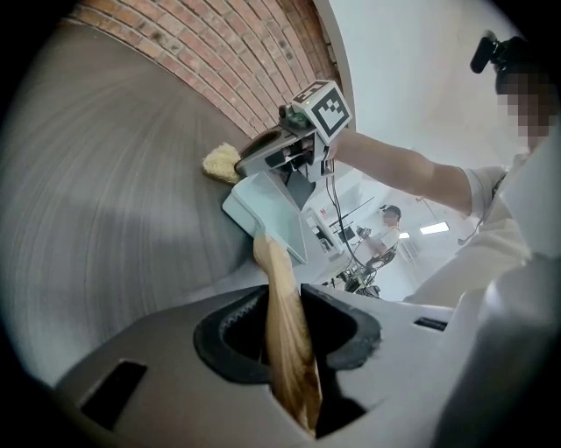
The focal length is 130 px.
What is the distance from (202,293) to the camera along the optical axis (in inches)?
3.26

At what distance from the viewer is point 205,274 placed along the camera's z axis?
0.10 metres

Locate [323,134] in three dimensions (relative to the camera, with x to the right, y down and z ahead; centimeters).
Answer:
(5.5, -12.0, 15.8)

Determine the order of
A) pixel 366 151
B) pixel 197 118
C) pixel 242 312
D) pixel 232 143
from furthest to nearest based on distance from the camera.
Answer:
1. pixel 232 143
2. pixel 197 118
3. pixel 366 151
4. pixel 242 312

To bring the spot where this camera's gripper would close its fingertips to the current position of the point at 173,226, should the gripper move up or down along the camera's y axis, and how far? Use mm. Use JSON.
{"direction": "up", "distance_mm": 49}

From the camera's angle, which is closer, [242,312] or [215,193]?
[242,312]

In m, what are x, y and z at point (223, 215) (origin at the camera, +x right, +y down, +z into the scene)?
(-0.074, -0.007, 0.156)

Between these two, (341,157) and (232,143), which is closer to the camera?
(341,157)

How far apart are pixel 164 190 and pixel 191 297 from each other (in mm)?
99

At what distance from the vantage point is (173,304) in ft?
0.20

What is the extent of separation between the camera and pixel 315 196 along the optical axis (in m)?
1.33

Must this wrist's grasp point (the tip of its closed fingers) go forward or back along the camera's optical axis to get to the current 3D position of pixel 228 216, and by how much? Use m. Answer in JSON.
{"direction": "forward", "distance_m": 0.053}

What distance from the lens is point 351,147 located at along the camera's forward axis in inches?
8.10

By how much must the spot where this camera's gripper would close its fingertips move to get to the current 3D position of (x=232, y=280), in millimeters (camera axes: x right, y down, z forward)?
(-55, 2, 4)

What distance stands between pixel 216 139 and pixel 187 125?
91mm

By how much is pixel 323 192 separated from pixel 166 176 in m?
1.34

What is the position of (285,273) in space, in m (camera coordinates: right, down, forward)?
(0.002, 0.040, 0.097)

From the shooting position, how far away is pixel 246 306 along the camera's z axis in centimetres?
6.8

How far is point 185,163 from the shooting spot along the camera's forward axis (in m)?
0.14

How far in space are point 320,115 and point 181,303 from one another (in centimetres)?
23.5

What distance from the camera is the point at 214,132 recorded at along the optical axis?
28.8cm

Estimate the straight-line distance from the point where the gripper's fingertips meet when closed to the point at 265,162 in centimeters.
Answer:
16.2

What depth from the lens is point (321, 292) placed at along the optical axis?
0.264 ft

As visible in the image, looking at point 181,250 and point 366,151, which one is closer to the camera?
point 181,250

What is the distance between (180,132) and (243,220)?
190mm

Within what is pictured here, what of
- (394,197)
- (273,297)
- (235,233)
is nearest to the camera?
(273,297)

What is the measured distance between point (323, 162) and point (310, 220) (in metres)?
1.18
